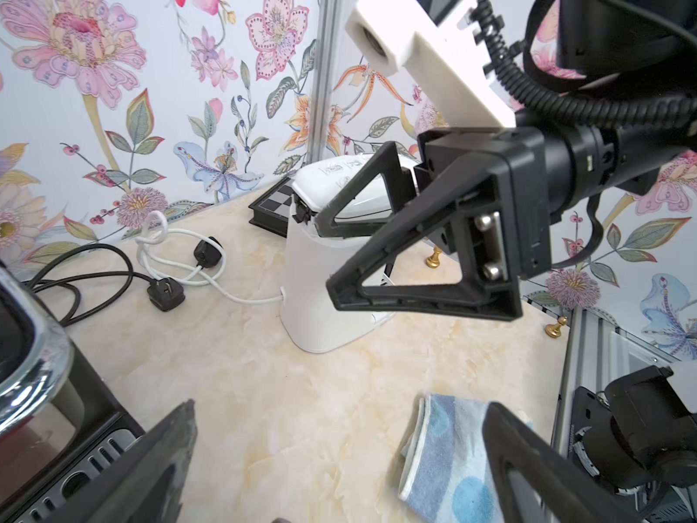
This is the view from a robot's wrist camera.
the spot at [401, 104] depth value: 67.1 cm
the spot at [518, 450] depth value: 8.2 cm
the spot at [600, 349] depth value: 54.8 cm
